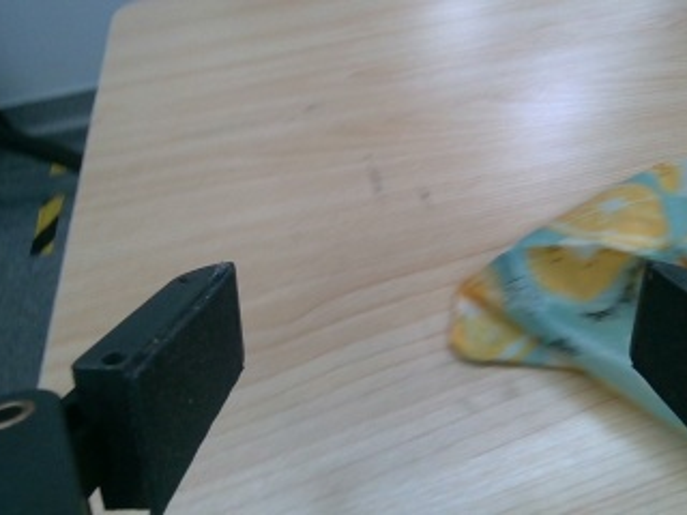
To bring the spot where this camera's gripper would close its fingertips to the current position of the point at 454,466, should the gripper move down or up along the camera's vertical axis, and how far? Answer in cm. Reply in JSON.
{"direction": "down", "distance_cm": 5.9}

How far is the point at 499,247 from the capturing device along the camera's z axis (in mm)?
196

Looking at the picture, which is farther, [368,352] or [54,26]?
[54,26]

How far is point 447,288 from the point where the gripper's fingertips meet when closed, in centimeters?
7.8

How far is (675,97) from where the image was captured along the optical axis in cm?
24.8

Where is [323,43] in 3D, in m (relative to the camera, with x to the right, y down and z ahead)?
(-0.013, -0.149, 0.327)

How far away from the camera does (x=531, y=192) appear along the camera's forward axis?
215mm

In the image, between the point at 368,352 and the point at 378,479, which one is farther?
the point at 368,352

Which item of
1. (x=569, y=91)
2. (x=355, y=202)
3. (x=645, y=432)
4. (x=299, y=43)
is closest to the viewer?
(x=645, y=432)

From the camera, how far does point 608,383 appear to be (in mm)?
147

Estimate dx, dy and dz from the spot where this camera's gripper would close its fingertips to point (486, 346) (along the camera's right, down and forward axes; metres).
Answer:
(0.032, 0.025, 0.055)

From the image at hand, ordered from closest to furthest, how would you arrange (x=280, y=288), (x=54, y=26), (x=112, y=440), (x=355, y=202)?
(x=112, y=440) → (x=280, y=288) → (x=355, y=202) → (x=54, y=26)

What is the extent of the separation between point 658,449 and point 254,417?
0.133 m

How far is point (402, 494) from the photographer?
14.2 centimetres

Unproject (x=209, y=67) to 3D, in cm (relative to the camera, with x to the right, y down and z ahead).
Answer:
(-9.0, -12.9, 32.4)

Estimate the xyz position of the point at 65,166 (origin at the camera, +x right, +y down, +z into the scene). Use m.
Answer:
(-0.678, -0.224, 1.207)

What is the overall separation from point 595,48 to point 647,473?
0.265 metres

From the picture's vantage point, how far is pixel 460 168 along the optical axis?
0.231 m

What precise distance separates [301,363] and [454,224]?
0.091 meters

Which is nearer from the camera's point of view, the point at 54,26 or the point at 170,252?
the point at 170,252

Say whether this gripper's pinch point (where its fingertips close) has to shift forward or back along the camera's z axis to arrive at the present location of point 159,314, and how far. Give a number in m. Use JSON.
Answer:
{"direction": "back", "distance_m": 0.035}

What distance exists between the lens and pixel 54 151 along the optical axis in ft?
3.879

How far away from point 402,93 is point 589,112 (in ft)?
0.353

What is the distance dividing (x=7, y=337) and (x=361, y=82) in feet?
3.349

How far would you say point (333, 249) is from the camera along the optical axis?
0.208 m

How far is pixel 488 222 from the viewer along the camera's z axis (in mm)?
206

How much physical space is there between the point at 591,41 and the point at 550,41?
26 mm
